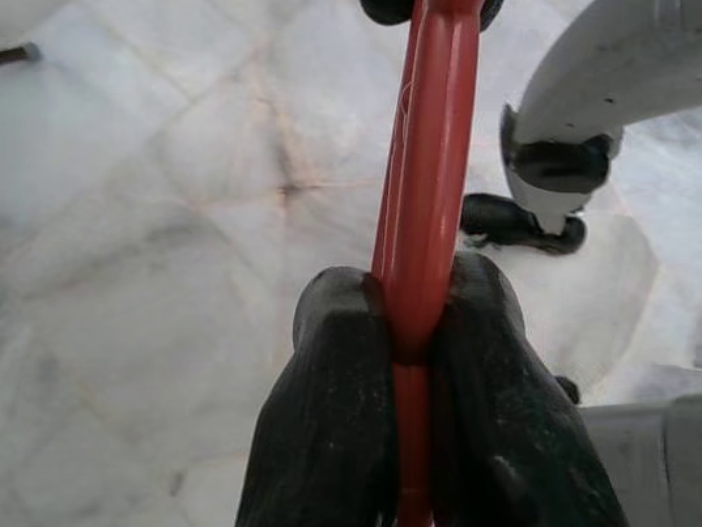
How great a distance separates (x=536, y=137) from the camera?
43.7 centimetres

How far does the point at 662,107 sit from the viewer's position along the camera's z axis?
0.329m

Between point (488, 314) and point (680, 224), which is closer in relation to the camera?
point (488, 314)

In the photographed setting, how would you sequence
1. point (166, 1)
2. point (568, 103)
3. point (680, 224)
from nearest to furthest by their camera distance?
point (568, 103) → point (680, 224) → point (166, 1)

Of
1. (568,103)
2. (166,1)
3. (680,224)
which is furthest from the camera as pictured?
(166,1)

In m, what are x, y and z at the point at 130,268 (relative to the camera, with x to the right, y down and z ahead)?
(-0.343, 0.008, 0.828)

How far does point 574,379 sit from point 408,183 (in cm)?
75.6

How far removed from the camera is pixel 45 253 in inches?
33.81

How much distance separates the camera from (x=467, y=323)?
7.2cm

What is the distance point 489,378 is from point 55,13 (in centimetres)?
108.8

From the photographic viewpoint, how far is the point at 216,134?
2.754ft

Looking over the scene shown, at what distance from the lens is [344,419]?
5.9 cm

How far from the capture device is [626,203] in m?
0.779

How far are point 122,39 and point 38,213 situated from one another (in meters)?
0.321

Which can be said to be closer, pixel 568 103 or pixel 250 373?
pixel 568 103

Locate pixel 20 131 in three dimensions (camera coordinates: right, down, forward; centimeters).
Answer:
(-55.5, -22.2, 89.2)

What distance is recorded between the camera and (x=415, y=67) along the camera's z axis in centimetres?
8.0

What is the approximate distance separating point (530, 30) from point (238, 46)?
47.0 cm

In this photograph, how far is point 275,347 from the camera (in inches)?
30.65

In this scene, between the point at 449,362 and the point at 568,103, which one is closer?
the point at 449,362

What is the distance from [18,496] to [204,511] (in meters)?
0.304

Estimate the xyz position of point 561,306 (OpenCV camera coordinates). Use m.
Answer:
(0.303, 0.062, 0.760)

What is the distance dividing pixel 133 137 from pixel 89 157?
0.268 ft
